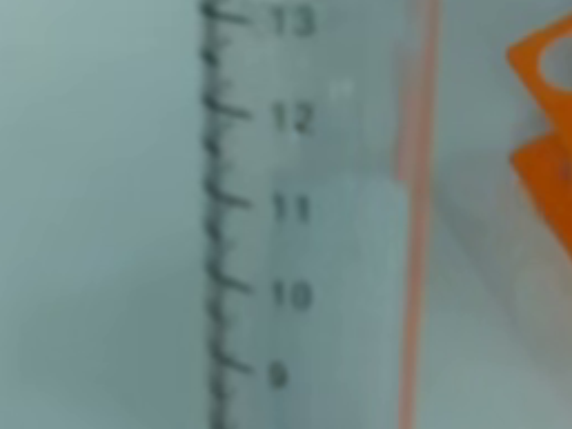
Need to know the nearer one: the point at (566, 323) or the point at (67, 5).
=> The point at (566, 323)
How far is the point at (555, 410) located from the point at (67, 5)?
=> 19.7 centimeters
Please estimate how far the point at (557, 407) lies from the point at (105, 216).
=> 13.9 centimeters
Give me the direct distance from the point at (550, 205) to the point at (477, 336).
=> 4.1 centimeters
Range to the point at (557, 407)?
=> 34.5 centimeters
